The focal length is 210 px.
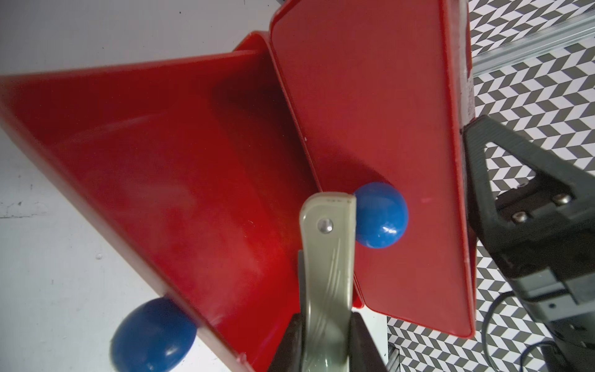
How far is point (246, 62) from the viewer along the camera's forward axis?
0.374 ft

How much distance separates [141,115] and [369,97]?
10.2 cm

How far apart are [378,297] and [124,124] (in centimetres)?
17.3

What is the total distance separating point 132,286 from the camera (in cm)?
17.1

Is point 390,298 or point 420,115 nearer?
point 420,115

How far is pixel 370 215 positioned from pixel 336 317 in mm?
43

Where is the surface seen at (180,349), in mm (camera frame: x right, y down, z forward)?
(-56, 63, 90)

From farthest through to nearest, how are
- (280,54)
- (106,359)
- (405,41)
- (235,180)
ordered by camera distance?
1. (106,359)
2. (235,180)
3. (280,54)
4. (405,41)

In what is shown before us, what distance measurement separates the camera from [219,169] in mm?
122

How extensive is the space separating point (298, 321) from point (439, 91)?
0.333ft

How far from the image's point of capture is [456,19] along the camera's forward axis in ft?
0.263

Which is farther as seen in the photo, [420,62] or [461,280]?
[461,280]

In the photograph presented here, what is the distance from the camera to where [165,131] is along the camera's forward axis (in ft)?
0.333

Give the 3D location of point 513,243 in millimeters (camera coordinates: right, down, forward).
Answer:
(135, 30, 137)

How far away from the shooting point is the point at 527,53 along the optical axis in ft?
1.467

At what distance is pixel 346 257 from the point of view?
8.0 cm

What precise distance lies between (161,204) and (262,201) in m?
0.059

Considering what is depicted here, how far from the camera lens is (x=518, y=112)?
0.470 metres

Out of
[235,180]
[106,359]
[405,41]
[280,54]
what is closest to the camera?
[405,41]

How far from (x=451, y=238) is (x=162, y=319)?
0.460 feet

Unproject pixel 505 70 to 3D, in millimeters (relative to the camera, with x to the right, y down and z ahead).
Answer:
(456, -271, 482)

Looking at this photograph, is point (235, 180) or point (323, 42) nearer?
point (323, 42)

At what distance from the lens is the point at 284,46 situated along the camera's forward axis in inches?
3.90
